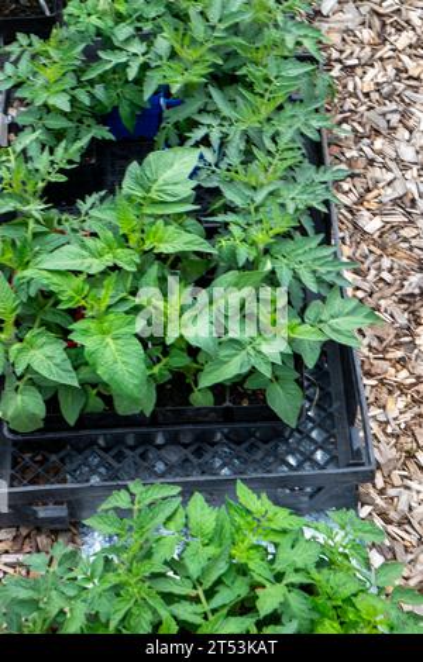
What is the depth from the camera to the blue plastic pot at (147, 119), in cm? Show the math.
Opposite edges: (109, 129), (180, 102)
Physical size parallel to the image plane: about 31.6 cm
Apparent size = sqrt((180 - 109)^2 + (129 - 102)^2) = 76 px
Focal length: about 830 px
Depth = focal length * physical size / apparent size = 830 * 31.6 / 76 = 345.1 cm
